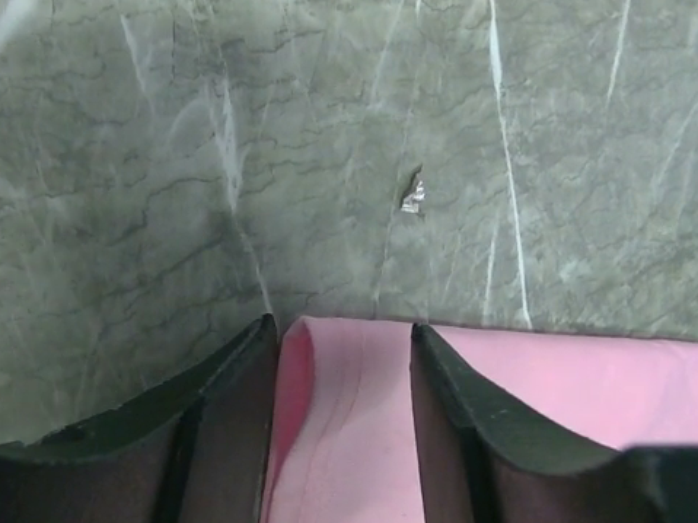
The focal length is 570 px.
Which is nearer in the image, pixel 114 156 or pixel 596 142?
pixel 114 156

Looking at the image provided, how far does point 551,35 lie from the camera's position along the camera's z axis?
0.203 metres

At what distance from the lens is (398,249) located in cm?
17.6

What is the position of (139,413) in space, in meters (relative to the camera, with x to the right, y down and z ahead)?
(-0.031, 0.023, 0.086)

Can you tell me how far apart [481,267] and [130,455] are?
5.98 inches

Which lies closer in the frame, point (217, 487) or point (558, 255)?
point (217, 487)

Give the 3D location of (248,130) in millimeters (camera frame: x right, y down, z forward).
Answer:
(-25, -33, 145)

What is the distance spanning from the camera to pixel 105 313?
0.131 meters

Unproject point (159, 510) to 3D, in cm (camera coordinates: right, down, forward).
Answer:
(-2.3, 3.0, 6.8)

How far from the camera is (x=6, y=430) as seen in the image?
123mm

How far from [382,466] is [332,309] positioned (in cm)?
5.0

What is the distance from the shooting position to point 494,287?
0.202 metres

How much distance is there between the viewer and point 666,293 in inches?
10.59

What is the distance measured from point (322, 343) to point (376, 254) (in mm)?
33

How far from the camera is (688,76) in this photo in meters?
0.258

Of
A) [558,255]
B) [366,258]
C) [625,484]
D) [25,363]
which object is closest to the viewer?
[625,484]

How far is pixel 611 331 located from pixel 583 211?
59 mm

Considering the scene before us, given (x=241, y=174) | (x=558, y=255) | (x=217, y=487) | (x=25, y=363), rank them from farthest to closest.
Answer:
(x=558, y=255) → (x=241, y=174) → (x=25, y=363) → (x=217, y=487)

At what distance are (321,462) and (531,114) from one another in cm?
13.8

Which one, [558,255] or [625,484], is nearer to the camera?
[625,484]

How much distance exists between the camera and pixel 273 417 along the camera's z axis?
0.500ft

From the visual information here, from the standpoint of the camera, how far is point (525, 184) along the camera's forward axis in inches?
8.04

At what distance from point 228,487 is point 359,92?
0.360 ft
